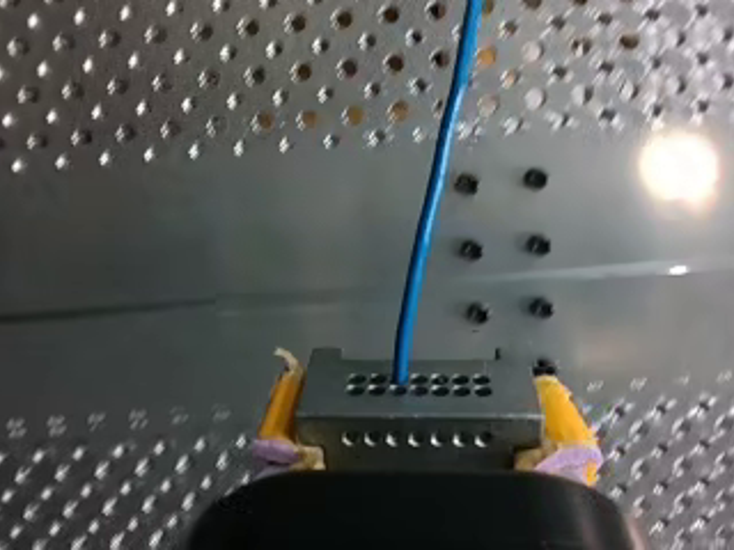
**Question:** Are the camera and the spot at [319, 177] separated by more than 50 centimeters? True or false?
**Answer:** false

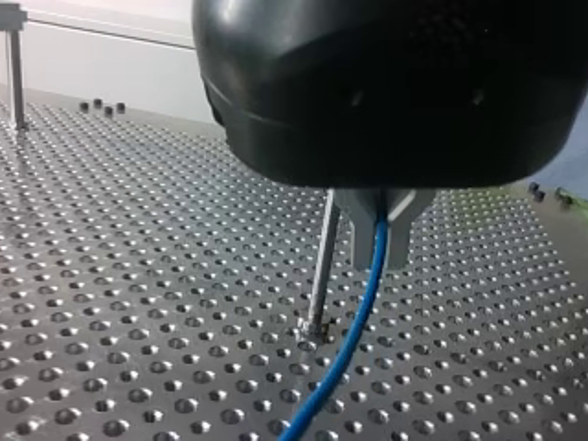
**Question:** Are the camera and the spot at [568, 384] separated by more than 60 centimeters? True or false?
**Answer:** false

